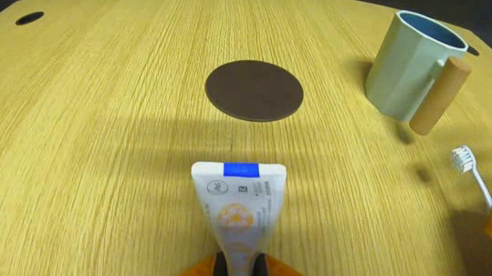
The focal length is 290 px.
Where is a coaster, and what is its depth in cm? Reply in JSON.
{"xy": [254, 90], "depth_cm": 26.4}
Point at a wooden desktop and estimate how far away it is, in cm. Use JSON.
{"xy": [39, 166], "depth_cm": 18.9}
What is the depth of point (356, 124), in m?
0.246
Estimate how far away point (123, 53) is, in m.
0.297
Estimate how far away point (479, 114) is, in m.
0.278
